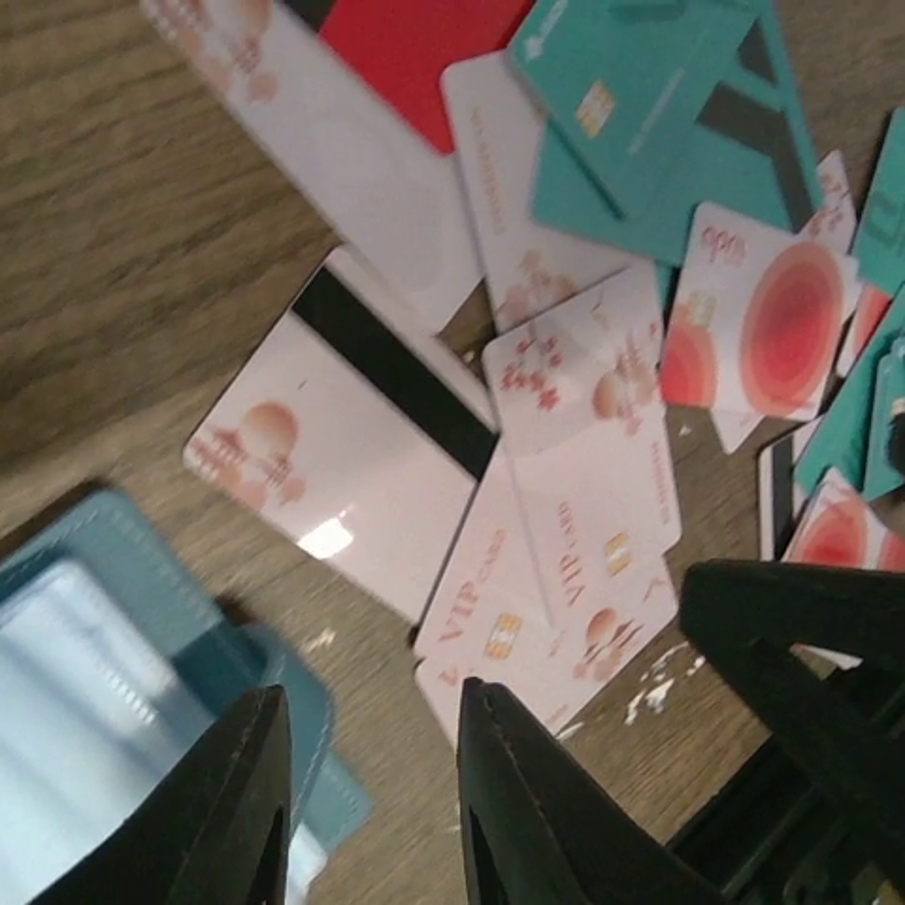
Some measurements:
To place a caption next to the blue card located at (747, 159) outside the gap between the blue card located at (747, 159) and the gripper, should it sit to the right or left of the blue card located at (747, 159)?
Right
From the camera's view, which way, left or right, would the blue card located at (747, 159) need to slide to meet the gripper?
Left
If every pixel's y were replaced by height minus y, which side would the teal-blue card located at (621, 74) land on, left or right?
Right
